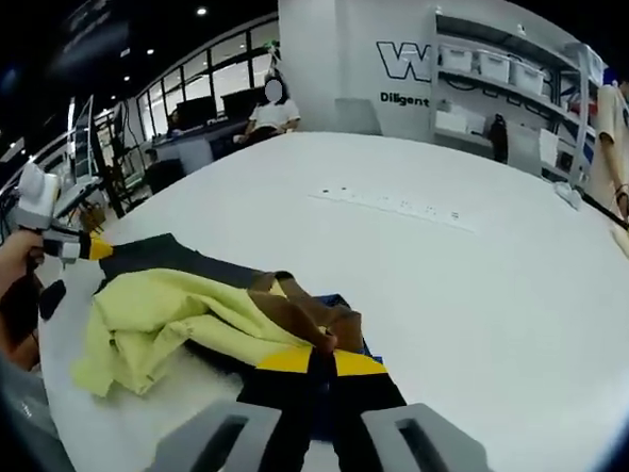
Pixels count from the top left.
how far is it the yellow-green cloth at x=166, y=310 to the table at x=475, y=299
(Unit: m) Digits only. 0.281
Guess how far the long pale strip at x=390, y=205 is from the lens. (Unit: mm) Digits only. 346
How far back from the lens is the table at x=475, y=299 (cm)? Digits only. 18.2
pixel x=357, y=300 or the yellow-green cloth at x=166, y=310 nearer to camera yellow-green cloth at x=166, y=310
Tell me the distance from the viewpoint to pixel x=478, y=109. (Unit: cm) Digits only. 158.2
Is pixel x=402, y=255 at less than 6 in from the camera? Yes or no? No
